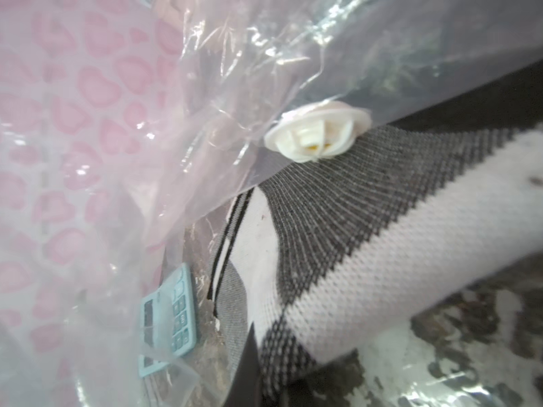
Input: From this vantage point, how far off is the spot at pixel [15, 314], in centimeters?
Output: 40.8 cm from the camera.
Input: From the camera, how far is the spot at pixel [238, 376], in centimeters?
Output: About 6.5 cm from the camera.
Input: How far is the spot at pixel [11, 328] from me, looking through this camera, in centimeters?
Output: Its depth is about 40.6 cm.
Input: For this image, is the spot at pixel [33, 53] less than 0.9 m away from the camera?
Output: yep
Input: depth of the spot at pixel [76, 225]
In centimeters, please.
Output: It's about 45.2 cm away.
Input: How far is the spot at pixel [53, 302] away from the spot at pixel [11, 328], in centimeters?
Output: Straight line: 6.5 cm.
